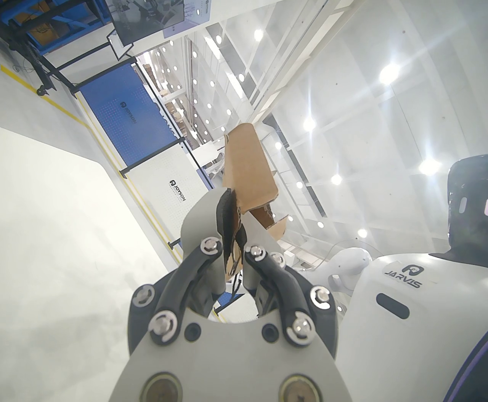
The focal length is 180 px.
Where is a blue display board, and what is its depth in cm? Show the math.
Pixel: (117, 98)
Endpoints: (105, 74), (152, 152)
Size in the image = sqrt((152 - 105)**2 + (152 - 74)**2) = 91 px
Real size ~ 145.7 cm
Distance = focal length * real size / size in the image = 180 * 145.7 / 91 = 288.2 cm
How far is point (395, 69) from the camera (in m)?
2.463
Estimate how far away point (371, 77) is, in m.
2.782
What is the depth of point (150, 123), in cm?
286.0
